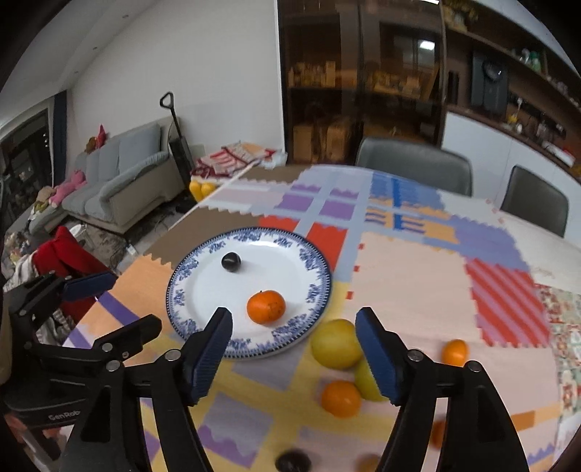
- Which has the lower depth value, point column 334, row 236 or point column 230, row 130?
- Point column 334, row 236
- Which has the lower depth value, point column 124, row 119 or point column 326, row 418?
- Point column 326, row 418
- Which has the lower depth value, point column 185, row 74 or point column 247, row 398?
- Point column 247, row 398
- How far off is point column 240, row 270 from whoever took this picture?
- 30.5 cm
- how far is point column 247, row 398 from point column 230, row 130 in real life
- 181.8 cm
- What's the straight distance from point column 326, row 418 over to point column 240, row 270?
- 21.8 cm
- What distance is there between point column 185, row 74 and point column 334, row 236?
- 198.1 cm
